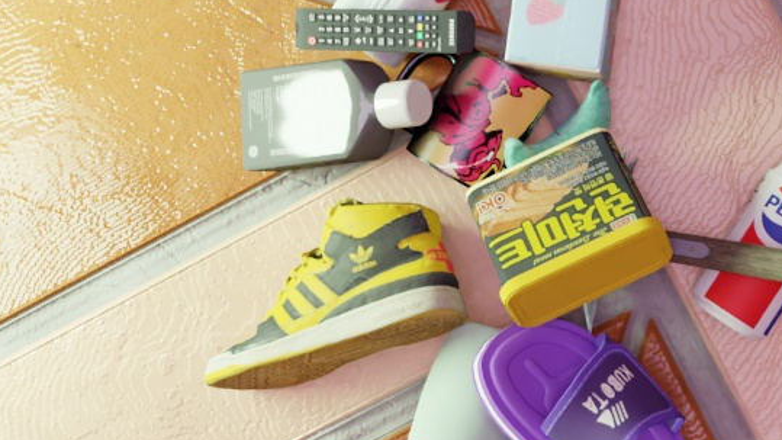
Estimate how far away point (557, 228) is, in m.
0.986
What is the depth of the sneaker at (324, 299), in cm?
108.1
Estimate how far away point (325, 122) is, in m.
1.049
